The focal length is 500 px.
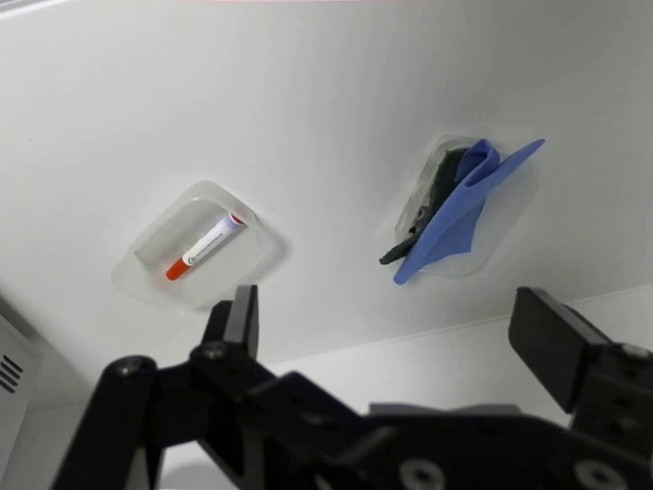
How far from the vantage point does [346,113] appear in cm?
49.1

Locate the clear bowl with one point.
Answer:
(220, 270)

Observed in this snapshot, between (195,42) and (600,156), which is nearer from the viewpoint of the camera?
(195,42)

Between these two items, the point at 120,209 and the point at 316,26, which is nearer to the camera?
the point at 316,26

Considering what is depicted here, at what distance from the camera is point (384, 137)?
1.691 ft

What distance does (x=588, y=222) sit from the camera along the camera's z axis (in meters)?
0.646

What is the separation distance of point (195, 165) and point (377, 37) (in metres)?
0.214

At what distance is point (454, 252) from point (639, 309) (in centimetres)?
32.9

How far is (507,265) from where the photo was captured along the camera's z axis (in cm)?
67.8

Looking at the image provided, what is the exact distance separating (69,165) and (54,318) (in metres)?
0.236

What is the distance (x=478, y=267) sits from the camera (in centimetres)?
67.1

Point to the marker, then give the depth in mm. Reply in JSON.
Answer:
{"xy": [206, 246], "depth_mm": 574}

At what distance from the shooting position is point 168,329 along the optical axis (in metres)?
0.659

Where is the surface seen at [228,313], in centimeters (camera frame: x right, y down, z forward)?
(-2.7, 1.9, 13.8)

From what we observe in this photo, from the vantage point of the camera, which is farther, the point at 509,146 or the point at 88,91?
the point at 509,146

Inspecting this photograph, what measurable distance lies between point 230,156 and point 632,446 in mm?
458

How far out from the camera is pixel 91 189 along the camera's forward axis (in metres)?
0.501

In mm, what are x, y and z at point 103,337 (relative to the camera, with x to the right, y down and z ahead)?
(-298, 124, 652)

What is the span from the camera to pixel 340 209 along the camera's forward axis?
22.41 inches
